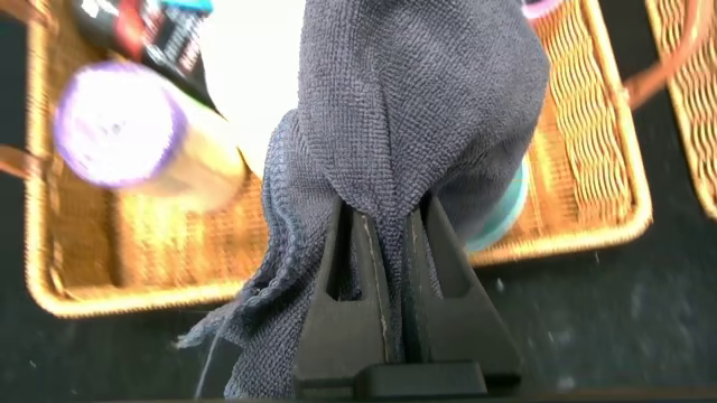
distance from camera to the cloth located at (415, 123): 102 millimeters.
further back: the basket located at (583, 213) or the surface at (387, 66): The basket located at (583, 213).
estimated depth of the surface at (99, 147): 175 millimeters.
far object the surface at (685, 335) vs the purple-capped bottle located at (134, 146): The surface at (685, 335).
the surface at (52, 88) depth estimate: 241 millimeters.
